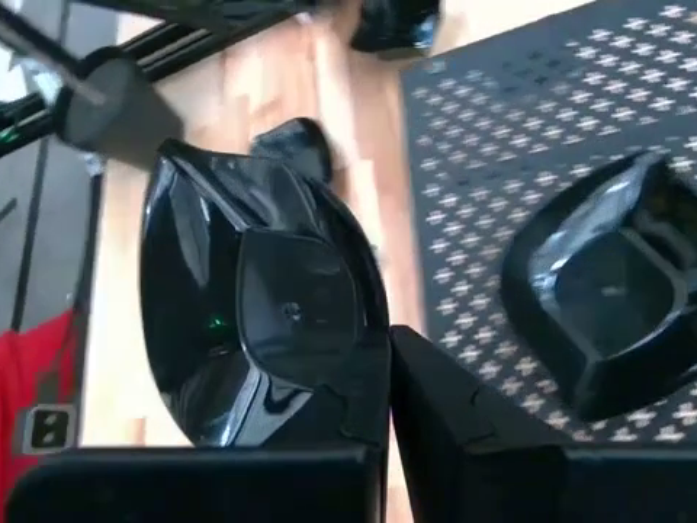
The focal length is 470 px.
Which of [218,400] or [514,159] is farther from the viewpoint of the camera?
[514,159]

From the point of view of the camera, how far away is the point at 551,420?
196mm

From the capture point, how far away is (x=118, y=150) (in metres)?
0.512

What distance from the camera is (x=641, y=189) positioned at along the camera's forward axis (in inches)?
7.34

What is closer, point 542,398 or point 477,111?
point 542,398

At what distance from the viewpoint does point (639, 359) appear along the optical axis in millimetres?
174

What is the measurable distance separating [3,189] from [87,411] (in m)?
2.451

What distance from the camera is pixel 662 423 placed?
0.596 ft

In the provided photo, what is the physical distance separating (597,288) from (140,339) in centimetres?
45.1

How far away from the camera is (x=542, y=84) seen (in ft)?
0.798

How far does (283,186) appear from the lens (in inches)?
5.03

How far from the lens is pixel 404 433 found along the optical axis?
86 millimetres

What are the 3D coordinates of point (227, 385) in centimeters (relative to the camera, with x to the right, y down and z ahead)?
(-3.3, 3.3, 12.6)

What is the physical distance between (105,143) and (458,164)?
409 mm

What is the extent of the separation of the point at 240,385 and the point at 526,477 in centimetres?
9.5

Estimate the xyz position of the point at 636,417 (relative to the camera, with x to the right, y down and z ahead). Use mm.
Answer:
(115, 62, 186)

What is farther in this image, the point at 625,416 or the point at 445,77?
the point at 445,77

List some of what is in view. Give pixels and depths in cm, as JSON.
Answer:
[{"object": "glossy black mini plate", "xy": [262, 327], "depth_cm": 12.5}]
